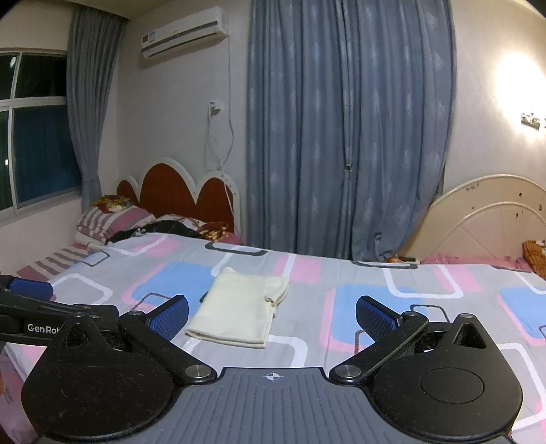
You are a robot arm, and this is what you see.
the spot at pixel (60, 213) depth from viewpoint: 1.57 metres.
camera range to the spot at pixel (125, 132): 1.98 metres.
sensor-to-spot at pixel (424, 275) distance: 0.70 metres.
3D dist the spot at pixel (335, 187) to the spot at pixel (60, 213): 2.18 metres.
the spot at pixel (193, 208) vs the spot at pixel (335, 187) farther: The spot at pixel (193, 208).
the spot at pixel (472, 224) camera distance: 1.34 metres.
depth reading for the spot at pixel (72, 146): 1.61 metres.
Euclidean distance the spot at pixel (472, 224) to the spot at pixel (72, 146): 3.20 metres.
